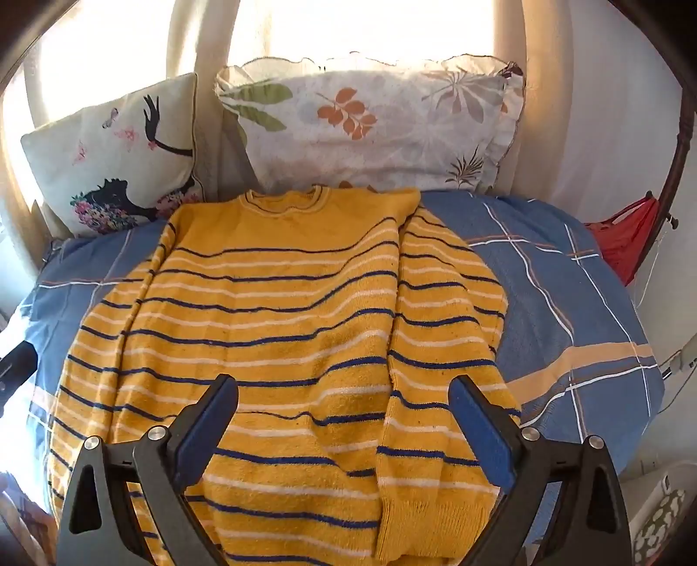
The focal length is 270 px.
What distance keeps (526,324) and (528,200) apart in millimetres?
357

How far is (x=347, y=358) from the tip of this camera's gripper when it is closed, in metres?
0.069

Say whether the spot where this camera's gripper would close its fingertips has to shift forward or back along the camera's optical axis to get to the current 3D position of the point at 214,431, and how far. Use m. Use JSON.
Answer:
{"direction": "back", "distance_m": 0.049}

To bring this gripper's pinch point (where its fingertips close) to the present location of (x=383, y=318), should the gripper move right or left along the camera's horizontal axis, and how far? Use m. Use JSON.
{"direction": "right", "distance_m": 0.030}

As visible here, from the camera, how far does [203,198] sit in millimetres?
432

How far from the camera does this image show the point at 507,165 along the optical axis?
1.344ft

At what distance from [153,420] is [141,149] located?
0.349m

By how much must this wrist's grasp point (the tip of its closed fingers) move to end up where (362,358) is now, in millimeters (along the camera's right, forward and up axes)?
(12, 62, -6)

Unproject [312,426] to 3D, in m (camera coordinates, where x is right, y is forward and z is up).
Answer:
(-0.021, 0.167, -0.087)

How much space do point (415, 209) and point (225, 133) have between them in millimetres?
341

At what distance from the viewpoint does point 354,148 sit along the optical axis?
35.5cm

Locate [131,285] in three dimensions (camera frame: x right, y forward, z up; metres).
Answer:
(-0.270, 0.260, 0.018)

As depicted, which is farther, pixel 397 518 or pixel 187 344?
pixel 187 344

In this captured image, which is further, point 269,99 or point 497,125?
point 497,125

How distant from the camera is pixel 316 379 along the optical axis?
0.207 metres

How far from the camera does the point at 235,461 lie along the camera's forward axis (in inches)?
5.56

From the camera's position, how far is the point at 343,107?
0.985 ft

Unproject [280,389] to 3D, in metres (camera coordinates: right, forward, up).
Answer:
(-0.052, 0.205, -0.073)

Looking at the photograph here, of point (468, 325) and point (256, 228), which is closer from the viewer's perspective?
point (468, 325)

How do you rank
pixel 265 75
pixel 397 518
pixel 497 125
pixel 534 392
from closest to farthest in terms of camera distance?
1. pixel 397 518
2. pixel 534 392
3. pixel 265 75
4. pixel 497 125

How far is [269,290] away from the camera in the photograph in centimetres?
27.4

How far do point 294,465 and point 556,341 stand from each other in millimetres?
282

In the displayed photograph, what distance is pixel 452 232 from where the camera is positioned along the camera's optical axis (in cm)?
33.0

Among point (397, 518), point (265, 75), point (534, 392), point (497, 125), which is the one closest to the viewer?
point (397, 518)

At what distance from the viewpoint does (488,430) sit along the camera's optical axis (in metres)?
0.072

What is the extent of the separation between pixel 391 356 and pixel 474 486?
12.4cm

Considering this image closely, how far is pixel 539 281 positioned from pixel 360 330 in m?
0.261
